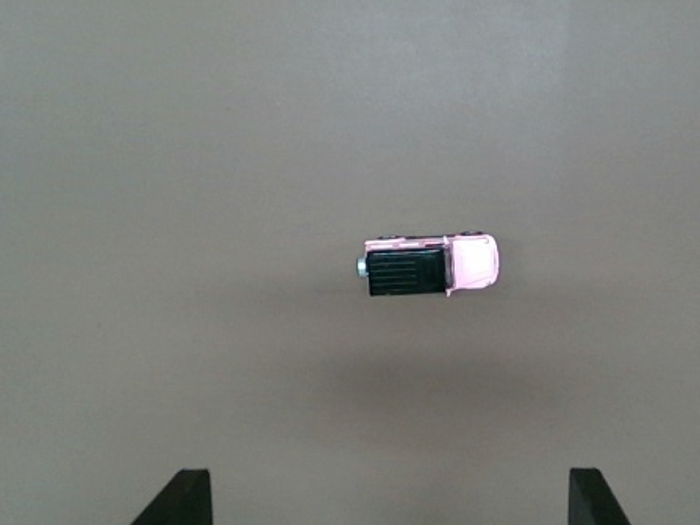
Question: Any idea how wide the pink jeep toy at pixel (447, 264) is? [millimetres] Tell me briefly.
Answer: About 54 mm across.

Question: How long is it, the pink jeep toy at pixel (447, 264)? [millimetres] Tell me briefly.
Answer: Roughly 129 mm.

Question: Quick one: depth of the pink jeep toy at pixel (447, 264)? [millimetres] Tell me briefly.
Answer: I'd estimate 552 mm.

